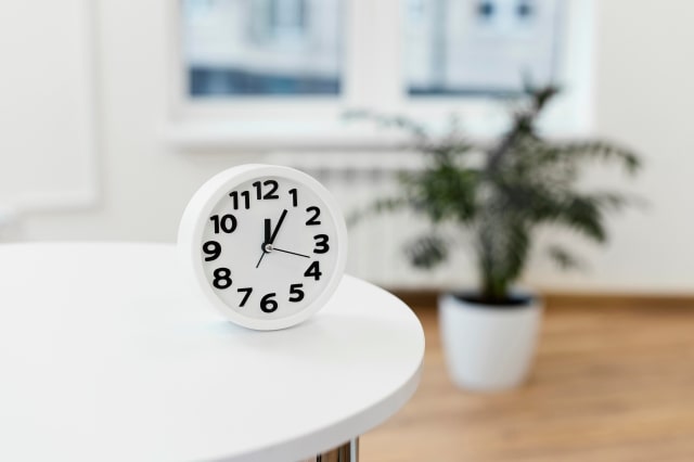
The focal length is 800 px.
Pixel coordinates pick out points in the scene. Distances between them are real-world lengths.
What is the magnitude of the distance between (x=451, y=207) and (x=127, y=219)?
1.30 meters

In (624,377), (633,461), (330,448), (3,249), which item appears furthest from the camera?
(624,377)

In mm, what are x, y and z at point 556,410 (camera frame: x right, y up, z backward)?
(623, -532, -2377)

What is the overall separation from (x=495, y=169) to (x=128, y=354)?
182 centimetres

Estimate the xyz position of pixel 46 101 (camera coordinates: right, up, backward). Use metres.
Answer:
(-1.08, 0.46, -2.86)

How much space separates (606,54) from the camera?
3.15m

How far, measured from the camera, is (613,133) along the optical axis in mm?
3217

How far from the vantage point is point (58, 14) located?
2.81 meters

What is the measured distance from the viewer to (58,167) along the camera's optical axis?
115 inches

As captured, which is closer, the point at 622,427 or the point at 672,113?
the point at 622,427

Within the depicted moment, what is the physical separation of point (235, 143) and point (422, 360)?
2.37m

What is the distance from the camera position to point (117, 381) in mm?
713

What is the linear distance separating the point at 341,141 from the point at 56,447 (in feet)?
8.40

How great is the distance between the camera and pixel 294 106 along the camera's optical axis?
10.9 feet

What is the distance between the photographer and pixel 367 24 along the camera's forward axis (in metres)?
3.23

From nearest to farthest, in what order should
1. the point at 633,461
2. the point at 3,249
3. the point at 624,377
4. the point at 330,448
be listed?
1. the point at 330,448
2. the point at 3,249
3. the point at 633,461
4. the point at 624,377

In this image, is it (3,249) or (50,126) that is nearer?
(3,249)

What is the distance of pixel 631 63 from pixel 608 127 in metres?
0.26

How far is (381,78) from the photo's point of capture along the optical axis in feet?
10.8

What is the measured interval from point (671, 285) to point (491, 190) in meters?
1.32

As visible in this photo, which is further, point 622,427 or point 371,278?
point 371,278

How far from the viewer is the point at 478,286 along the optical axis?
3.00m

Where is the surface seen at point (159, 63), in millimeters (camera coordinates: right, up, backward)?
(-696, 624, -2982)
